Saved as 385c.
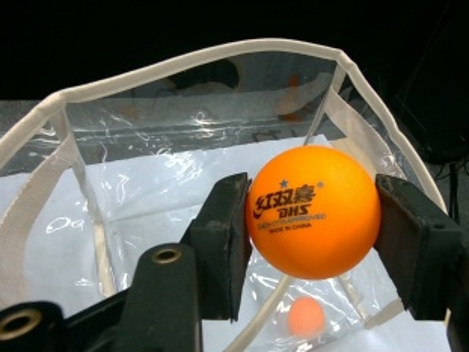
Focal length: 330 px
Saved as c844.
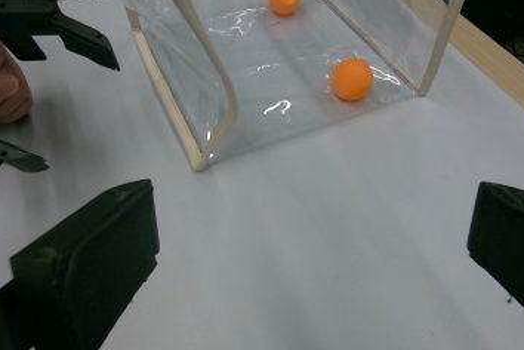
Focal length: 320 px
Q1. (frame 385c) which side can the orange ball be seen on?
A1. right

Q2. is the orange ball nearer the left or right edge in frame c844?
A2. right

